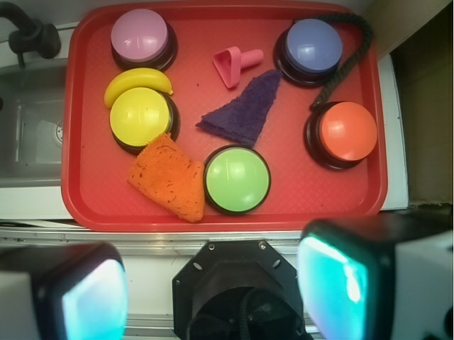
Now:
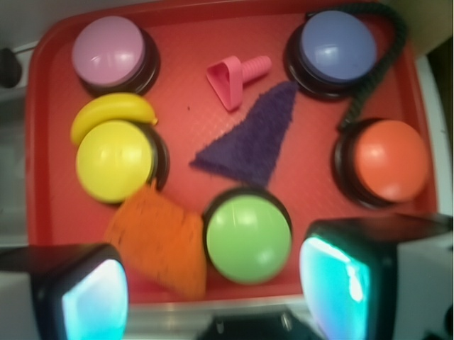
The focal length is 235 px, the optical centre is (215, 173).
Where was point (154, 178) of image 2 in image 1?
[169, 133]
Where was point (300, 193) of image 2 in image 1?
[279, 154]
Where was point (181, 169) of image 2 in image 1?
[190, 129]
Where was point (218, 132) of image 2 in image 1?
[219, 104]
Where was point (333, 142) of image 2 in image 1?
[306, 118]
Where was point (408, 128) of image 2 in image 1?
[363, 109]
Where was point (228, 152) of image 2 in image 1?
[226, 118]
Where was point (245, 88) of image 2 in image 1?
[242, 73]
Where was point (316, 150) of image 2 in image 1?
[293, 123]
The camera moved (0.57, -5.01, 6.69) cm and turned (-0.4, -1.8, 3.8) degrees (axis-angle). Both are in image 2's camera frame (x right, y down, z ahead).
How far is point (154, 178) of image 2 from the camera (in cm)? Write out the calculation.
In image 1: (169, 133)
Lens distortion: small
With the camera's turn undone = (169, 133) rotated by (0.4, 1.8, -3.8) degrees = (174, 134)
Shift in y = 134 - 178 = -44 px
Pixels from centre = 134 - 173 = -39 px
Depth = (focal length · move down - pixels from centre · move ahead) / shift = (235 · (-5.01) - (-39) · 6.69) / (-44) = (-1177.35 - (-260.91)) / (-44) = -916.44 / (-44) = 20.8 cm
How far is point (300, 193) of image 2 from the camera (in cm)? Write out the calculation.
In image 1: (279, 154)
Lens distortion: small
With the camera's turn undone = (279, 154) rotated by (0.4, 1.8, -3.8) degrees = (286, 148)
Shift in y = 148 - 193 = -45 px
Pixels from centre = 148 - 173 = -25 px
Depth = (focal length · move down - pixels from centre · move ahead) / shift = (235 · (-5.01) - (-25) · 6.69) / (-45) = (-1177.35 - (-167.25)) / (-45) = -1010.1 / (-45) = 22.4 cm
